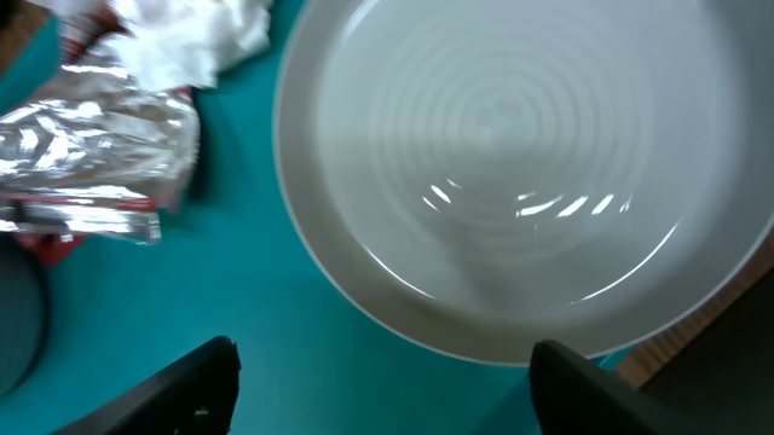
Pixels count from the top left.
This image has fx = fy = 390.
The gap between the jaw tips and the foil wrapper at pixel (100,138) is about 16.6 cm.
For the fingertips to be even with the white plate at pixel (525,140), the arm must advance 9.5 cm.
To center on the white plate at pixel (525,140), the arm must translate right.
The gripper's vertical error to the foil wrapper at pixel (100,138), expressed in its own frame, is 3.0 cm up.
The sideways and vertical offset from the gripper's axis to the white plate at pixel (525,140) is 6.0 cm right and 3.1 cm up.
